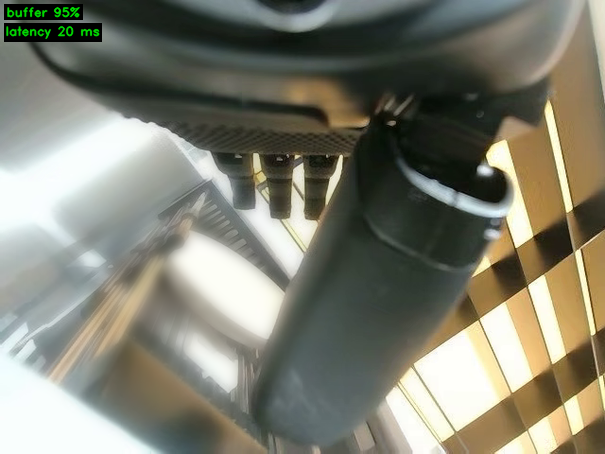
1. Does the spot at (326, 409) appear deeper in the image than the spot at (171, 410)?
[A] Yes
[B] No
[B]
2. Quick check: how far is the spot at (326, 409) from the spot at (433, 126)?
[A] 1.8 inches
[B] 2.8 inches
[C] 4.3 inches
[B]
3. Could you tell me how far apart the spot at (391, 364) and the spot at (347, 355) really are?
0.4 inches.
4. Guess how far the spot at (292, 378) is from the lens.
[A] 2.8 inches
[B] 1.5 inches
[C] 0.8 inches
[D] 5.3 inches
[A]
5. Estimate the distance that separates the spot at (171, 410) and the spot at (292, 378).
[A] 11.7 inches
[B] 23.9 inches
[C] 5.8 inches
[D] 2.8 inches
[D]
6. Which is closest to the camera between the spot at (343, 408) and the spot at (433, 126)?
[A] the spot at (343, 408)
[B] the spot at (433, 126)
[B]
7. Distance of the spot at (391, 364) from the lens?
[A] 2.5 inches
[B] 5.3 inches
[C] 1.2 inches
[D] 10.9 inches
[A]
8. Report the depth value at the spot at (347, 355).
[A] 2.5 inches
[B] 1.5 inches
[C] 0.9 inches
[A]
